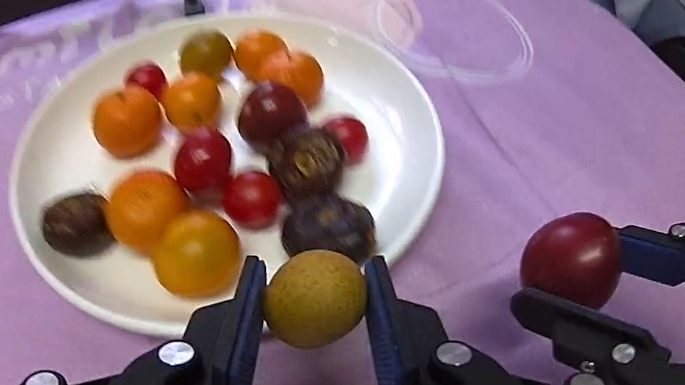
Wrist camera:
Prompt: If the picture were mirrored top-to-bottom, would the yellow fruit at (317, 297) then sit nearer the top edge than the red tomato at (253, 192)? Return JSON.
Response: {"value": "yes"}

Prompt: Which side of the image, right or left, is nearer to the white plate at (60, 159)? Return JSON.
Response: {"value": "left"}

